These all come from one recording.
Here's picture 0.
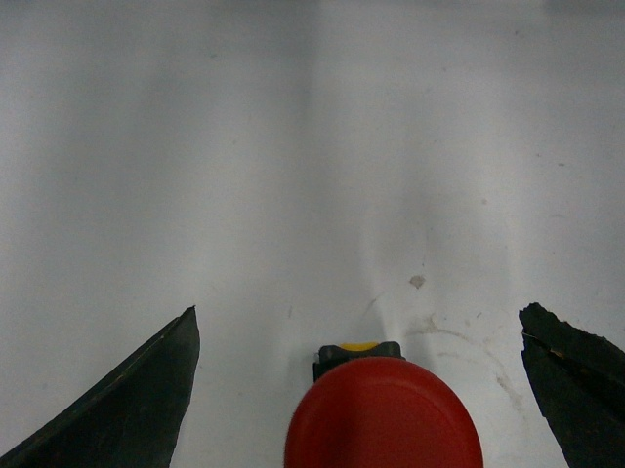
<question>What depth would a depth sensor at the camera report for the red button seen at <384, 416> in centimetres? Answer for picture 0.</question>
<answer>7.5</answer>
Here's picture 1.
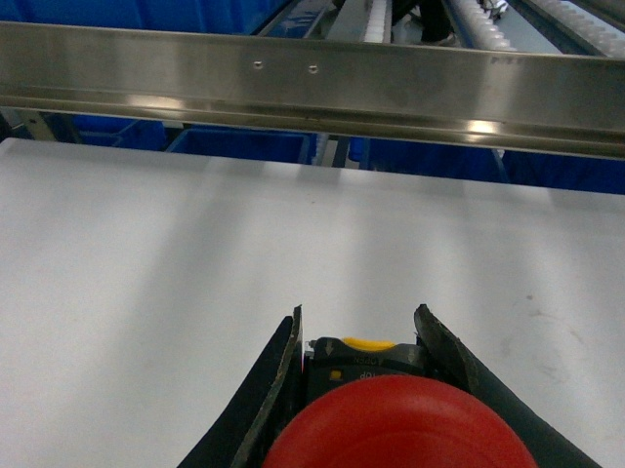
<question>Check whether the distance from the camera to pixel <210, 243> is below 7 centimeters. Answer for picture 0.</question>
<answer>no</answer>
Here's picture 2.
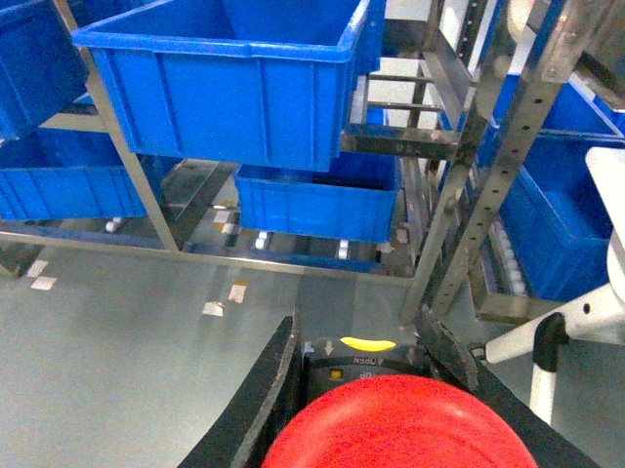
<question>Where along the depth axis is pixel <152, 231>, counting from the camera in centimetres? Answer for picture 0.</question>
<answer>16.1</answer>
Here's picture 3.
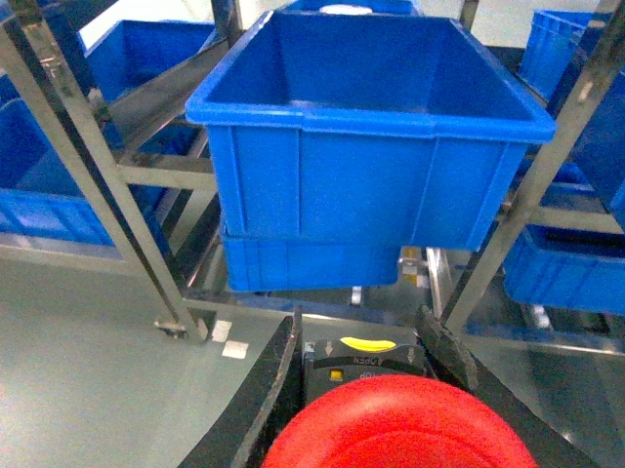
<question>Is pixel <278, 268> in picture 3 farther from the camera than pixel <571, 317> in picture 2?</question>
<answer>yes</answer>
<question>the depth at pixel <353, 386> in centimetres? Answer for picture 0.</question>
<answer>7.9</answer>
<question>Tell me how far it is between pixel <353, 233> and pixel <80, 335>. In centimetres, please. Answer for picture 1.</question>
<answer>30.2</answer>
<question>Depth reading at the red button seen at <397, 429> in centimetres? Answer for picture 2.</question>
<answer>6.2</answer>
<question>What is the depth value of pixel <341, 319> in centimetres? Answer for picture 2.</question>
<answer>120.8</answer>
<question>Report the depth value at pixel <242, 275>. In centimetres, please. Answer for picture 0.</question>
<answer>15.4</answer>
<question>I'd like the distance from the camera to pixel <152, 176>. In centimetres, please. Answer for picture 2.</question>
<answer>87.4</answer>
